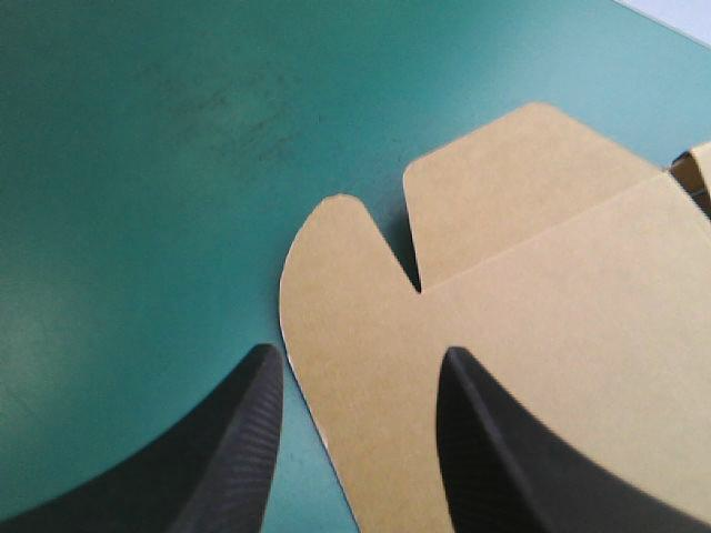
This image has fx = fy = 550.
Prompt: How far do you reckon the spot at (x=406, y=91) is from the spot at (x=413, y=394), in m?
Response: 0.281

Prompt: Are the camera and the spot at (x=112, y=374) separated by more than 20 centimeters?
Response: yes

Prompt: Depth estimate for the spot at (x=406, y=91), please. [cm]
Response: 51.5

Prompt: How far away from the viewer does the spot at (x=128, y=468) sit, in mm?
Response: 74

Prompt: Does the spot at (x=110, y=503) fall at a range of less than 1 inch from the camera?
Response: no

